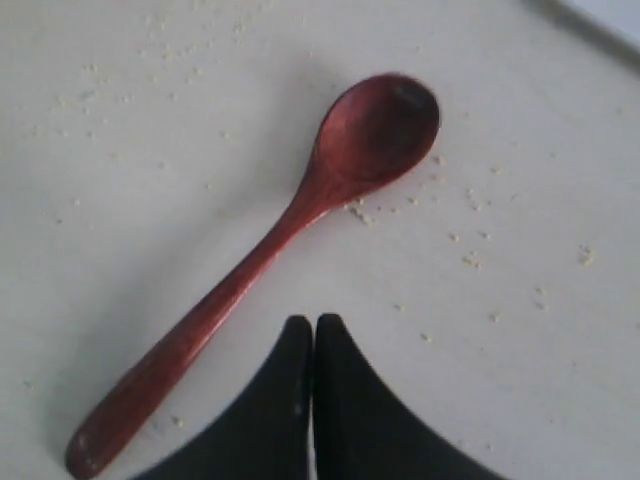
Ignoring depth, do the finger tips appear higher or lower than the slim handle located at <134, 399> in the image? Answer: In the image, the finger tips appear higher than the slim handle located at <134, 399>.
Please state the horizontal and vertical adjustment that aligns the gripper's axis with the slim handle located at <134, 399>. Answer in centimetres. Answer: It's 5.6 centimetres left and 3.5 centimetres down in the gripper's frame.
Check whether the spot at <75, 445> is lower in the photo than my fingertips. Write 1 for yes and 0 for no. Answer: 1.
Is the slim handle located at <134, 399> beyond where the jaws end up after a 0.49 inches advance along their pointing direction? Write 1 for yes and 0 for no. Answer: 1
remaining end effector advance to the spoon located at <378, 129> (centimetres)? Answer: It's 9.2 centimetres.
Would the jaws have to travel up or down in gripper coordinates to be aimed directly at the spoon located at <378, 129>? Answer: To aim directly at the spoon located at <378, 129>, the end effector must shift, in its own frame, up.
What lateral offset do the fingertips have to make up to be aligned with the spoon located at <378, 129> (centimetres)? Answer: Maybe 2.6 centimetres right.
